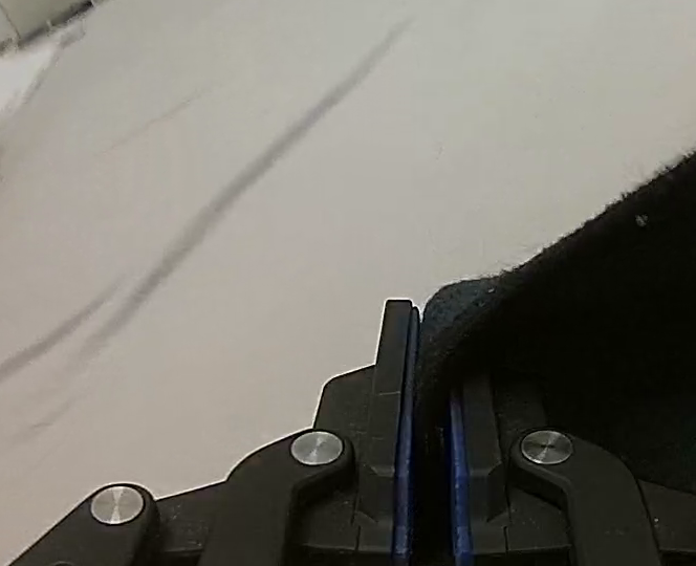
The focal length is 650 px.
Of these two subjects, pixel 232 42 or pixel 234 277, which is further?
pixel 232 42

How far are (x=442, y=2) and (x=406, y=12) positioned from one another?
0.038 m

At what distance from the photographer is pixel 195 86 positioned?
67.2 centimetres

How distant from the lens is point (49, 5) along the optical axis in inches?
84.39

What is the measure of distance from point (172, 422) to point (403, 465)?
0.269m

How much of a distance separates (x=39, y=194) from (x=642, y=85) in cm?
62.4

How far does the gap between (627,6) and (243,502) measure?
0.443 meters

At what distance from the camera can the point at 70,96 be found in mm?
938

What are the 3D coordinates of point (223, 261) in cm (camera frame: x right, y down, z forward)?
(-8.0, -1.2, 41.6)

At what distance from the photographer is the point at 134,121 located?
69.4cm

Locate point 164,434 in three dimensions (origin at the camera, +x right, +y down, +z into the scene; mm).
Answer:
(-97, 82, 331)

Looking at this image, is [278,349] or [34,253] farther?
[34,253]

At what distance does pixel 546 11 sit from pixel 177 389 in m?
0.376

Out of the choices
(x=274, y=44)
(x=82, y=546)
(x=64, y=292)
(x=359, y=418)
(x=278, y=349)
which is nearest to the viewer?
(x=82, y=546)

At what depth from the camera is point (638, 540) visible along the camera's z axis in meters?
0.067

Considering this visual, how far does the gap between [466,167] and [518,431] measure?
0.948ft

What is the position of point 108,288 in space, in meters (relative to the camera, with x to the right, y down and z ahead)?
(-0.175, 0.009, 0.458)

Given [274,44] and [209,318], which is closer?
[209,318]

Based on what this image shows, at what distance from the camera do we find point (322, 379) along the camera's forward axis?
308 mm

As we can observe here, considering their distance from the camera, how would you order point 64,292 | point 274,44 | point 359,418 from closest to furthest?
point 359,418 < point 64,292 < point 274,44

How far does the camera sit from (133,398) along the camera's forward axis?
363 millimetres

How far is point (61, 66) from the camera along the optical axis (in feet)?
3.844

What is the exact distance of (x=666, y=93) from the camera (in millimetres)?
326
